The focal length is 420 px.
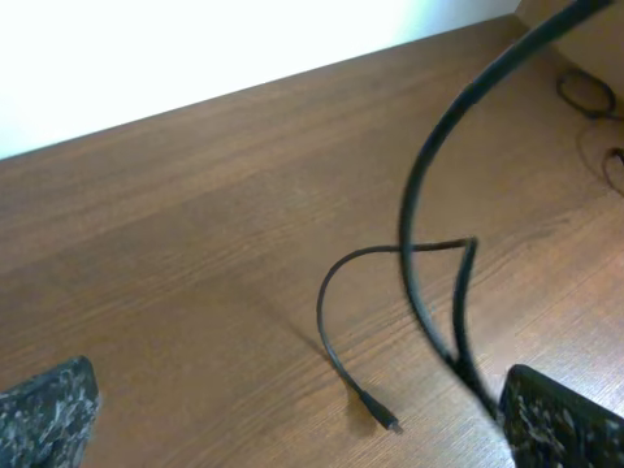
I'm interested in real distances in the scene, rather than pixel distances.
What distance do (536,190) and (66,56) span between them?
0.651 metres

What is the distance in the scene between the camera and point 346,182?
0.582m

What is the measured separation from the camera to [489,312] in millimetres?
514

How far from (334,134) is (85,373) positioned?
57.5cm

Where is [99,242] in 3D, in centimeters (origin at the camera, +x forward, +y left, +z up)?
(46.8, 23.8, -1.0)

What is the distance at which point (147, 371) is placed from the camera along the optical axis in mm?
407

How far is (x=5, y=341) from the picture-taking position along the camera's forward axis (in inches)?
15.61

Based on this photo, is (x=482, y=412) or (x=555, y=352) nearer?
(x=482, y=412)

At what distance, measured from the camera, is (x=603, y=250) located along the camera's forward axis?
606 mm

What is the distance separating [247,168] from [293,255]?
14.2 centimetres

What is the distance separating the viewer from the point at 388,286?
0.507 meters

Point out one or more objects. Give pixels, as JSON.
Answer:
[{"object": "lifted cable", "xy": [419, 260]}]

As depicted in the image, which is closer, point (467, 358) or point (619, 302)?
point (467, 358)

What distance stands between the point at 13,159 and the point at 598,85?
1024 mm

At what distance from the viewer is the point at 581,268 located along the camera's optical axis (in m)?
0.579

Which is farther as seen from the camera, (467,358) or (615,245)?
(615,245)

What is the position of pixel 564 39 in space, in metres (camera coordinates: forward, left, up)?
(0.891, -0.535, 0.411)

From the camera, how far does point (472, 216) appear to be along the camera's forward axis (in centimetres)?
59.3
